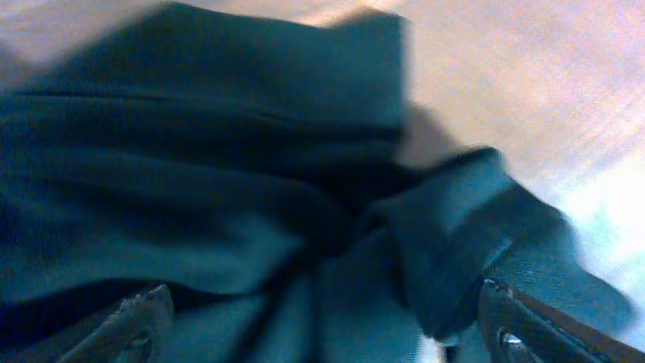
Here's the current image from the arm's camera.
Within 1 inch, is the end effector aimed at the dark garment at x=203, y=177?
1) No
2) Yes
Answer: 1)
Determine the axial distance between the fingertips and the dark garment.
1) 9.4 inches
2) 1.9 inches
3) 5.5 inches
4) 3.2 inches
Answer: 4)
